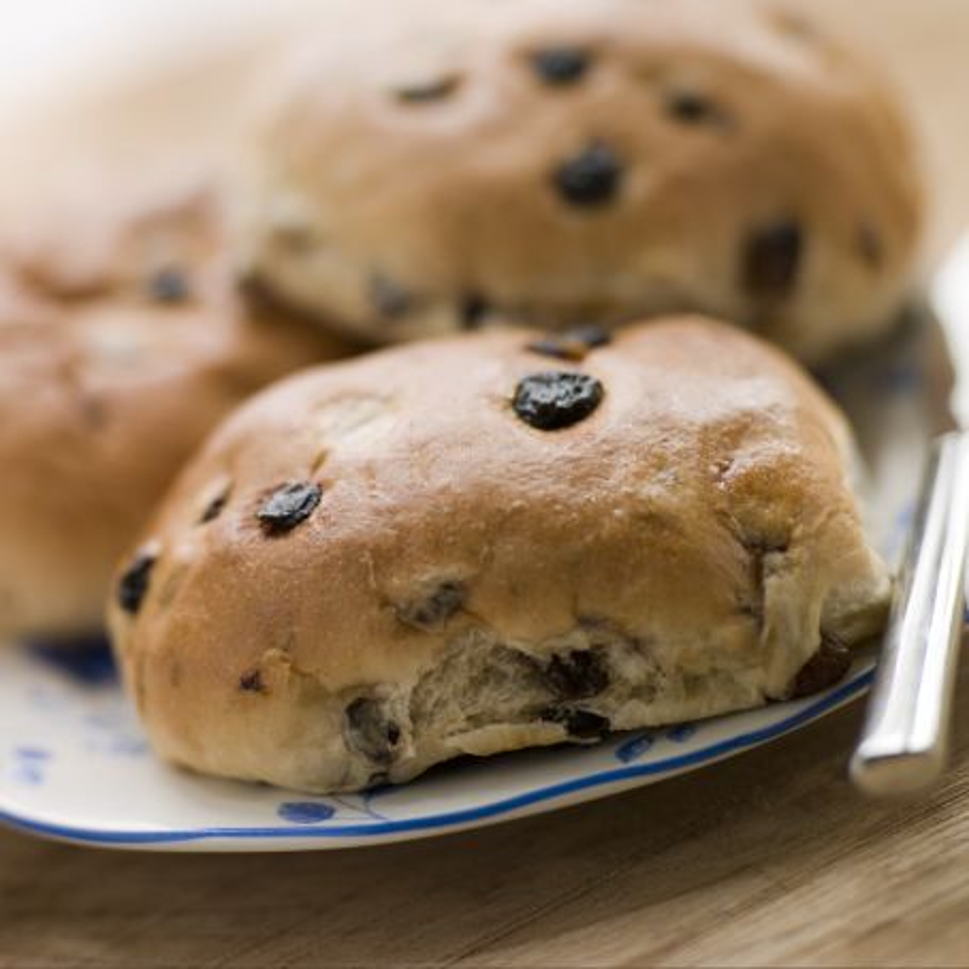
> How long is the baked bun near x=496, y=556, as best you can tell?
Roughly 9.0 cm at its longest.
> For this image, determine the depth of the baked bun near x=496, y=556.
Roughly 26.9 cm from the viewpoint.
